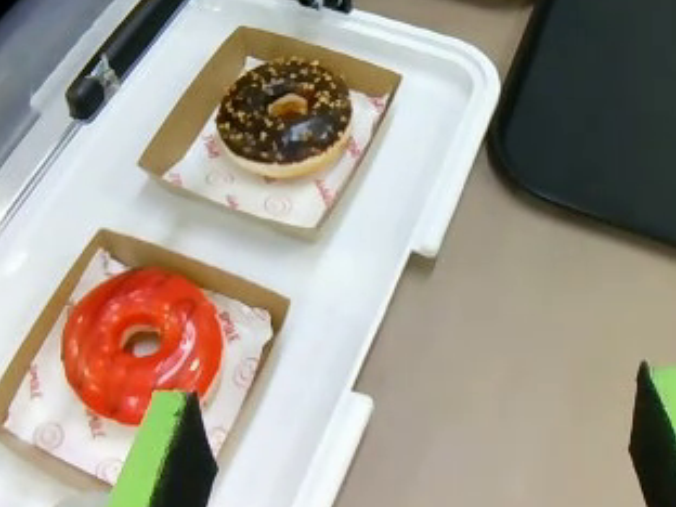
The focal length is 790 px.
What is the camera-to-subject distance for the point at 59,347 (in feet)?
1.436

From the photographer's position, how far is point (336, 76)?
0.537 metres

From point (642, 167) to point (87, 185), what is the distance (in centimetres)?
39.1

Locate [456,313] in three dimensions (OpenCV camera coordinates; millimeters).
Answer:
(72, 37, 477)

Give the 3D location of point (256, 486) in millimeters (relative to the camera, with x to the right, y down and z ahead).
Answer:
(-44, 128, 416)

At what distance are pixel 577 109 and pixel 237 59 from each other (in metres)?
0.255

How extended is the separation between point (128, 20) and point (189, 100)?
0.208m

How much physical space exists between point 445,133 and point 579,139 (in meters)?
0.100

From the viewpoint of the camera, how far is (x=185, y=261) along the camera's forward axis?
45.7cm

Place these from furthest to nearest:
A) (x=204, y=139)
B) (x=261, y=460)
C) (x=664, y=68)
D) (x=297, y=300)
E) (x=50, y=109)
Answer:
(x=664, y=68), (x=204, y=139), (x=297, y=300), (x=261, y=460), (x=50, y=109)

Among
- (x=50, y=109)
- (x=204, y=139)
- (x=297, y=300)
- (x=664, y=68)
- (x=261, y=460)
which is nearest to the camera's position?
(x=50, y=109)

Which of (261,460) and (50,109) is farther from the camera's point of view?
(261,460)

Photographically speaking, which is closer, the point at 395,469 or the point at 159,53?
the point at 395,469

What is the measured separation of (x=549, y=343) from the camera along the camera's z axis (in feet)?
1.532

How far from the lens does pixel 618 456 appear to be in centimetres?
43.0

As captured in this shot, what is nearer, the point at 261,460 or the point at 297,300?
the point at 261,460

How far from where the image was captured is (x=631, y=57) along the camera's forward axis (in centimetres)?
58.8

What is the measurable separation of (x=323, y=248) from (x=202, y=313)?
0.097m

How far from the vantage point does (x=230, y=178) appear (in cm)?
51.5

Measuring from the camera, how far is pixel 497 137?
536 mm

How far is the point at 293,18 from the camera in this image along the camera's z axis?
583mm

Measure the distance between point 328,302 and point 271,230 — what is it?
0.203 ft

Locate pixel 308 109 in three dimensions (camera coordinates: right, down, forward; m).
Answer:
(-0.020, -0.095, 0.515)
